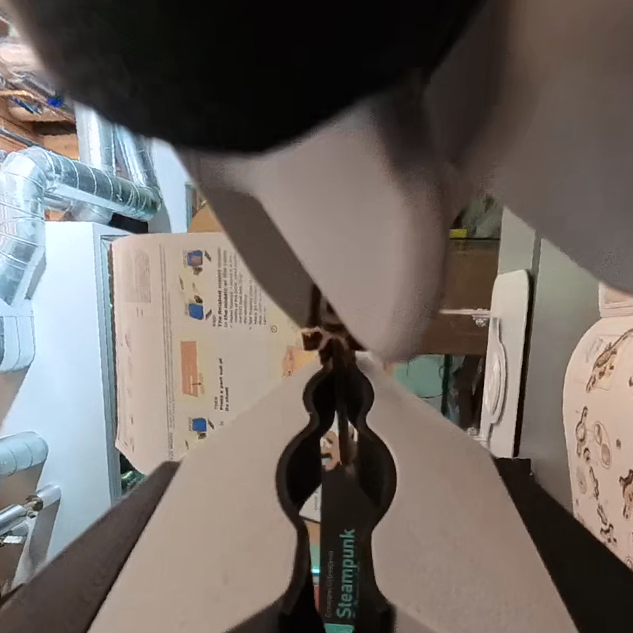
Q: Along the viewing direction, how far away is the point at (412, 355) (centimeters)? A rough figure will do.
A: 6 cm
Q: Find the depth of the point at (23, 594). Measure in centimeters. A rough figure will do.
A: 7 cm
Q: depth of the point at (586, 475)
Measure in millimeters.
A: 269 mm
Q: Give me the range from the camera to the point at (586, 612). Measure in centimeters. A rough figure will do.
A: 6 cm
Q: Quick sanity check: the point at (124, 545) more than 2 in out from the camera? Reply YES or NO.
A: YES
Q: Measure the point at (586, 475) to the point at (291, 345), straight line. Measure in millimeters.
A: 315 mm
